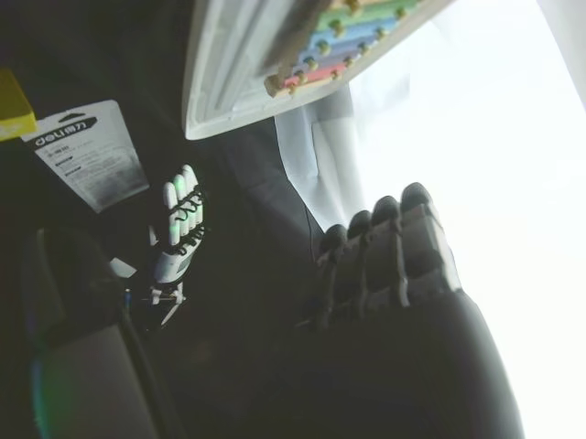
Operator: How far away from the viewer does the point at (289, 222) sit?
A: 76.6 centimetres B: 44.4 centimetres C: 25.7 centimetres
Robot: A
